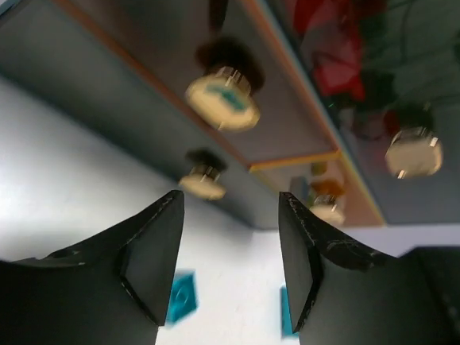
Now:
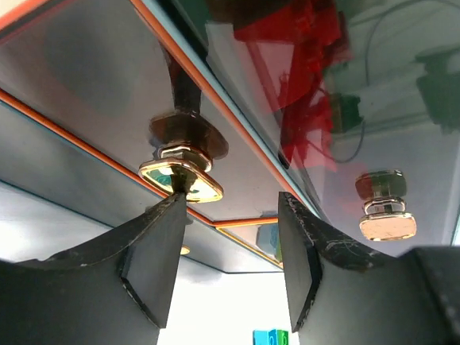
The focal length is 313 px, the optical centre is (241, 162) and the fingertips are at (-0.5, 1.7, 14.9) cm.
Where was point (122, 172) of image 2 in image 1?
[171, 104]
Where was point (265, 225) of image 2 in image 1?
[299, 167]
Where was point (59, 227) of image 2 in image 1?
[109, 163]
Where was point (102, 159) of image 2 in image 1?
[155, 87]
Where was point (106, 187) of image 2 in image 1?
[156, 118]
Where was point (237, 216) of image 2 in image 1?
[272, 155]
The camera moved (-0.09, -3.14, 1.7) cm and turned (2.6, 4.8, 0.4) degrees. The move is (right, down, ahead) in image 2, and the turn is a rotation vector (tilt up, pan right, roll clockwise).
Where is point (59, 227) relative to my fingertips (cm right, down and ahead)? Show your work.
Same point in image 1: (109, 163)
Lens distortion: small
With the camera's turn undone = (109, 163) rotated by (-2.6, -4.8, -0.4) degrees = (77, 179)
Parallax in y = 179 − 227 = -48 px
Pixels from centre = 179 − 162 = 17 px
Depth = (focal length × move down − pixels from centre × move ahead) ÷ parallax = (313 × (-3.14) − 17 × 1.7) ÷ (-48) = (-982.82 − 28.9) ÷ (-48) = -1011.72 ÷ (-48) = 21.1 cm
Right of the camera = (x − centre x) × depth ÷ focal length = (59 − 241) × 21.1 ÷ 313 = -12.3 cm
Down from the camera = (y − centre y) × depth ÷ focal length = (227 − 162) × 21.1 ÷ 313 = 4.4 cm
Offset = (right, down, depth) − fingertips = (-12.3, 4.4, 21.1) − (-0.5, 1.7, 14.9) = (-11.8, 2.7, 6.2) cm
Would closing now pinch that exact spot? no
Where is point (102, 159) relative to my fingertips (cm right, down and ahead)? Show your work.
Same point in image 1: (155, 87)
Lens distortion: small
With the camera's turn undone = (155, 87) rotated by (-2.6, -4.8, -0.4) degrees = (127, 101)
Parallax in y = 101 − 159 = -58 px
Pixels from centre = 101 − 162 = -61 px
Depth = (focal length × move down − pixels from centre × move ahead) ÷ parallax = (313 × (-3.14) − (-61) × 1.7) ÷ (-58) = (-982.82 − (-103.7)) ÷ (-58) = -879.12 ÷ (-58) = 15.2 cm
Right of the camera = (x − centre x) × depth ÷ focal length = (102 − 241) × 15.2 ÷ 313 = -6.8 cm
Down from the camera = (y − centre y) × depth ÷ focal length = (159 − 162) × 15.2 ÷ 313 = -0.1 cm
Offset = (right, down, depth) − fingertips = (-6.8, -0.1, 15.2) − (-0.5, 1.7, 14.9) = (-6.3, -1.8, 0.3) cm
Would closing now pinch that exact spot? no
